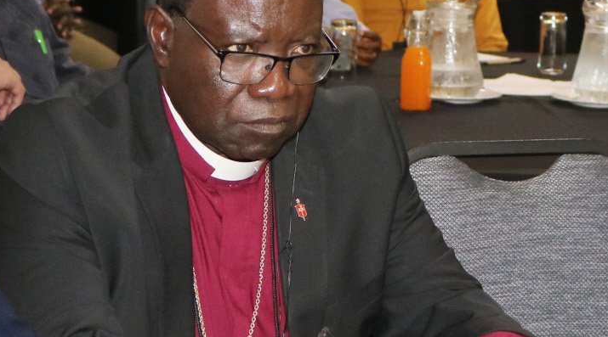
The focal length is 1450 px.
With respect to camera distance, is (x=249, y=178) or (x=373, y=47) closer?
(x=249, y=178)

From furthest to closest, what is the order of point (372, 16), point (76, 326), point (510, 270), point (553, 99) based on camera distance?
point (372, 16)
point (553, 99)
point (510, 270)
point (76, 326)

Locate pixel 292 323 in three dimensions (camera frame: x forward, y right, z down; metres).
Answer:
(2.16, -0.02, 0.23)

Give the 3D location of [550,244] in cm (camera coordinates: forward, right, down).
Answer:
(238, 41, 13)

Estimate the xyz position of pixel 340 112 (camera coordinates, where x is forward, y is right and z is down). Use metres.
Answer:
(2.27, 0.06, -0.09)

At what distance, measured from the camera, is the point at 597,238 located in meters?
2.39

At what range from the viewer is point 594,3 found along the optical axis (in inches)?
162

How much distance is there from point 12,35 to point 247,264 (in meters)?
1.73

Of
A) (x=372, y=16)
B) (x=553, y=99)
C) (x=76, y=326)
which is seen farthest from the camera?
(x=372, y=16)

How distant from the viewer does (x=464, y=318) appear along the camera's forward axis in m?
2.11

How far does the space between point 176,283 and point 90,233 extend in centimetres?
15

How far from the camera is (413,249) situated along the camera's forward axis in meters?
2.25

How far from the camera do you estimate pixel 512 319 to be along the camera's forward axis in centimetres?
214

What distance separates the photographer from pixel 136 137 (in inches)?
84.6

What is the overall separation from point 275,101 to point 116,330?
0.38 meters

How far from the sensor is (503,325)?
2.07m

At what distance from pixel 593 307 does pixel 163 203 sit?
745 mm

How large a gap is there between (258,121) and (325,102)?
28cm

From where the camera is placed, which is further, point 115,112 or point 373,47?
point 373,47

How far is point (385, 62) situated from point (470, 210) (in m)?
2.33

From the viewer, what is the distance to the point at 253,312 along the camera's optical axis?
86.6 inches

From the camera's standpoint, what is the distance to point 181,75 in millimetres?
2090
